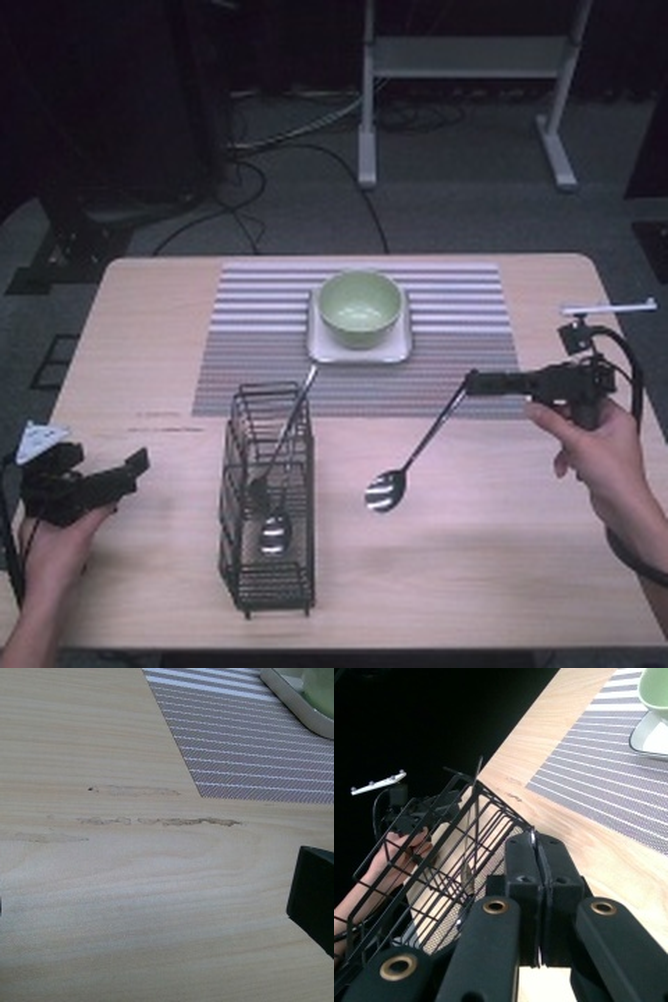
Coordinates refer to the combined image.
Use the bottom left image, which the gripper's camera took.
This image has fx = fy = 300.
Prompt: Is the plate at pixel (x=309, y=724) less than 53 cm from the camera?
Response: yes

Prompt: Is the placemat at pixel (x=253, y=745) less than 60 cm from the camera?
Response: yes

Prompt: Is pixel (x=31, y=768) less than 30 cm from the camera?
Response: yes

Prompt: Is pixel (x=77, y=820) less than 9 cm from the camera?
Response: no

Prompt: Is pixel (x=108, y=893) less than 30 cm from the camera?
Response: yes

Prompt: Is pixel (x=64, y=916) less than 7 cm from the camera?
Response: no

